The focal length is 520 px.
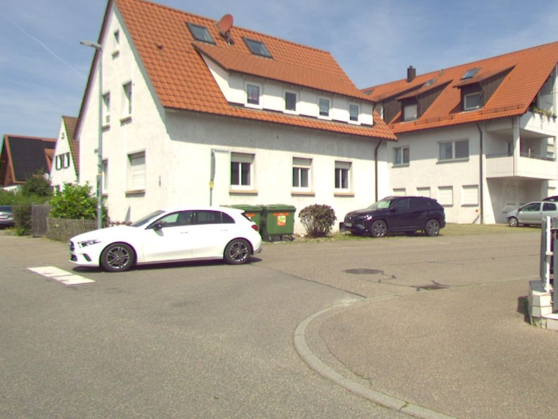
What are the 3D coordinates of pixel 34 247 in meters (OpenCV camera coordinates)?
(-8.33, 1.24, 19.30)

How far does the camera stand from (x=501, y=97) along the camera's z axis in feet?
98.3

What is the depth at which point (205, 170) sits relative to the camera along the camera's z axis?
18740 mm

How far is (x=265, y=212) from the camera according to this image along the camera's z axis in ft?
60.8

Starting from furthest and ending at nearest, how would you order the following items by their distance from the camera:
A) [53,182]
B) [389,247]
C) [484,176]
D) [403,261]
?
1. [53,182]
2. [484,176]
3. [389,247]
4. [403,261]

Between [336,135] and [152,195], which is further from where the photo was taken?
[336,135]

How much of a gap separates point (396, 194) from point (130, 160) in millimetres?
19827

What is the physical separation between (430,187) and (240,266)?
74.3 feet

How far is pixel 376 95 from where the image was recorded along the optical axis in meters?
43.5

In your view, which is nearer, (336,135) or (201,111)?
(201,111)

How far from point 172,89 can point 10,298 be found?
35.8 feet

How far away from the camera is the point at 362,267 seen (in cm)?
1235

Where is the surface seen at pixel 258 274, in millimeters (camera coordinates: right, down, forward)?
(-411, 1352, 11307)

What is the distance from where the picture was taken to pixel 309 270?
11733mm

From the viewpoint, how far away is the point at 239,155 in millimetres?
19706

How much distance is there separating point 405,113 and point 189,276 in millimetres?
27282

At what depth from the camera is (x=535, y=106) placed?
3179 centimetres

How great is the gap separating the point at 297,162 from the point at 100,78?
9056 mm

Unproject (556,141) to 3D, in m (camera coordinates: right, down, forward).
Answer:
(17.57, -4.20, 30.69)

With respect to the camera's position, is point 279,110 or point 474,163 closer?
point 279,110

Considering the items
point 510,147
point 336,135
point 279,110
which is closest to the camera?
point 279,110

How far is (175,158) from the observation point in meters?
18.1

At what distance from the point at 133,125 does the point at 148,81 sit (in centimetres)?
188
